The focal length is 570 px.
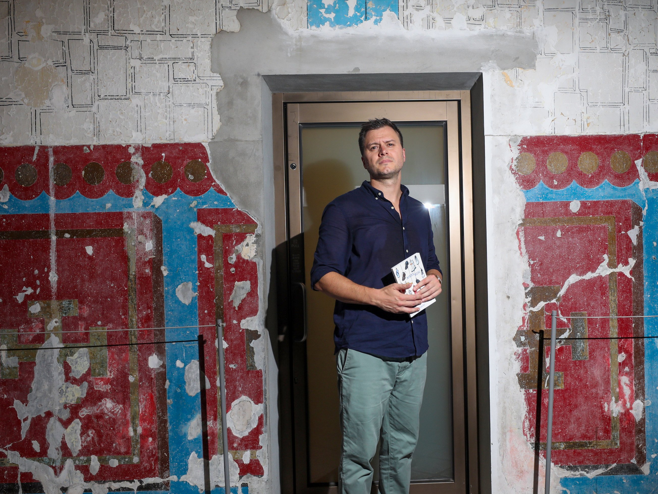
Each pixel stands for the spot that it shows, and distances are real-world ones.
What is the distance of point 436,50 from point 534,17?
0.50 meters

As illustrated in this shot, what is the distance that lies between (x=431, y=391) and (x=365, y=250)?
1058 mm

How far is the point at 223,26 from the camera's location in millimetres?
2815

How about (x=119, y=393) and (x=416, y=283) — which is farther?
(x=119, y=393)

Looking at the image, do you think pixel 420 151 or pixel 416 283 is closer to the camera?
pixel 416 283

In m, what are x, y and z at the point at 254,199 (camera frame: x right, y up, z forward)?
(-0.34, 0.22, 2.76)

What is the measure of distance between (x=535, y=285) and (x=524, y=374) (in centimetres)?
43

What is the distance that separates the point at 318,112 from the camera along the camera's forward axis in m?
3.00

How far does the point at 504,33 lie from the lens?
8.98ft

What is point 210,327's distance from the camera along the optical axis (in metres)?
2.76

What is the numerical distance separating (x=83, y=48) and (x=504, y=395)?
8.50 feet

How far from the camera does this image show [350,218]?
232 cm

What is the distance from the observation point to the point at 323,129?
302cm

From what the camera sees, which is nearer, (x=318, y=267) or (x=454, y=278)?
(x=318, y=267)

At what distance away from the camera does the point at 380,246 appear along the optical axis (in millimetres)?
2312

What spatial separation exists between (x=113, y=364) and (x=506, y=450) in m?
1.93

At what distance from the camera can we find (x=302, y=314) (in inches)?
114

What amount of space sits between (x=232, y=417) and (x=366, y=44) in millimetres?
1882

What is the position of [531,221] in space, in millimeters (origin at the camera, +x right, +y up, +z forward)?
(977, 122, 2683)

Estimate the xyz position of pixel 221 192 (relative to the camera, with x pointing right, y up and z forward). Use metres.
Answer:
(-0.50, 0.25, 2.78)

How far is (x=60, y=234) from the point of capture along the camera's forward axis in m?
2.82
